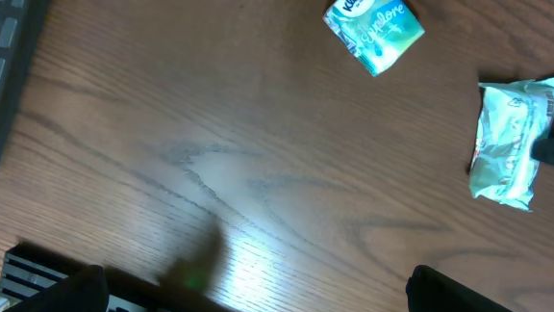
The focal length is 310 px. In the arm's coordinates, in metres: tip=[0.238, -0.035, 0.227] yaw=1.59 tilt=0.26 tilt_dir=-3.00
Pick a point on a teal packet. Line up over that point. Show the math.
Teal packet: at (519, 102)
Going straight down, the gripper lands at: (259, 161)
Offset right in the picture ≈ 0.250 m
Offset up in the picture ≈ 0.064 m
Picture right, in the arm's axes = (cos(yaw), sin(yaw)) = (cos(1.59), sin(1.59)) = (-0.019, 1.000)
Picture up, in the arm's axes = (-sin(yaw), cos(yaw)) = (-1.000, -0.019)
Move = offset right * picture right + offset up * picture up = 0.250 * (-0.019, 1.000) + 0.064 * (-1.000, -0.019) = (-0.069, 0.249) m
New position = tip + move = (0.238, -0.035) + (-0.069, 0.249) = (0.169, 0.214) m
Length of the move = sqrt((-0.069)^2 + 0.249^2) = 0.258 m
Already lined up (within 0.02 m)? 0.258 >= 0.02, so no
